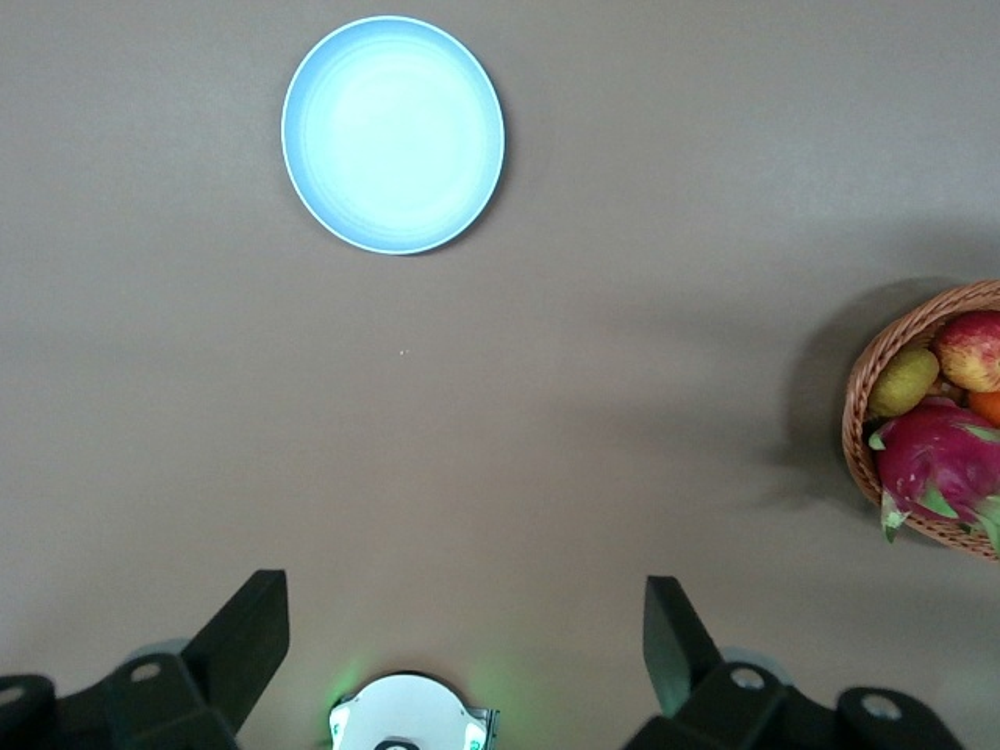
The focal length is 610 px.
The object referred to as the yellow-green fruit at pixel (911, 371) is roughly 7.1cm long.
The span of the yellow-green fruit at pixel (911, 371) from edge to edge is 4.3cm.
